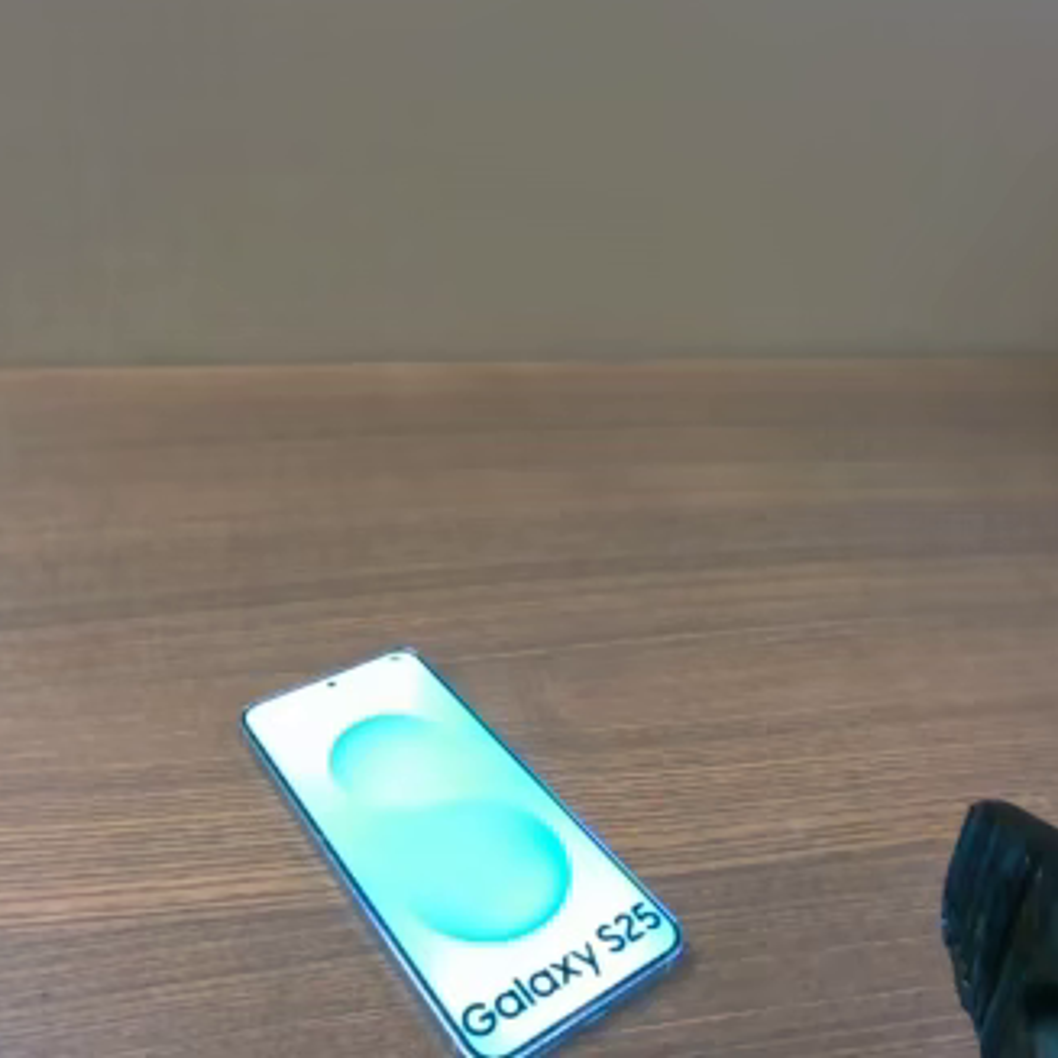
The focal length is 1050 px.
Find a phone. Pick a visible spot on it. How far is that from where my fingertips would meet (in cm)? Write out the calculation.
Where the fingertips would meet: at (447, 850), depth ≈ 9.5 cm
Phone: at (525, 930), depth ≈ 28.1 cm
Ahead = object depth − fingertip depth = 28.1 − 9.5 = 18.6 cm
Right of the fingertips ≈ 1.9 cm
Down from the fingertips ≈ 8.7 cm
Distance = √(ahead² + right² + down²) = √(18.6² + 1.9² + 8.7²) = 20.6 cm
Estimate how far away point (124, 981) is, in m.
0.27
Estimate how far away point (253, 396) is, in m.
0.57
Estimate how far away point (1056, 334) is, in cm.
69.9
